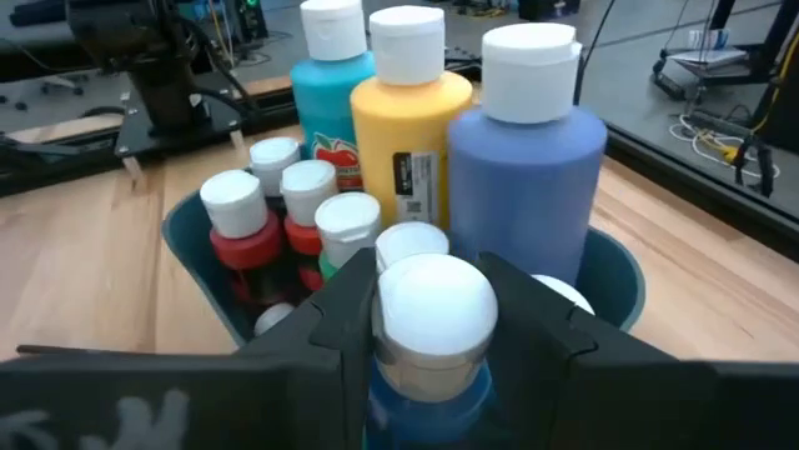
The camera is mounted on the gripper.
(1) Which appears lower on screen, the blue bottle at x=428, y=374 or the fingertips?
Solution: The blue bottle at x=428, y=374
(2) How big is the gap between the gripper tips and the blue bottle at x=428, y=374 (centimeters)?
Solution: 2.9 cm
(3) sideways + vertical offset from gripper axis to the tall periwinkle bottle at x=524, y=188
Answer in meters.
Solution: Right: 0.026 m; up: 0.026 m
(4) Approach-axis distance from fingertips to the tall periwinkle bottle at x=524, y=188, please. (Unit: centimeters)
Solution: 1.5 cm
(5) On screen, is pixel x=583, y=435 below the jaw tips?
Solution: Yes
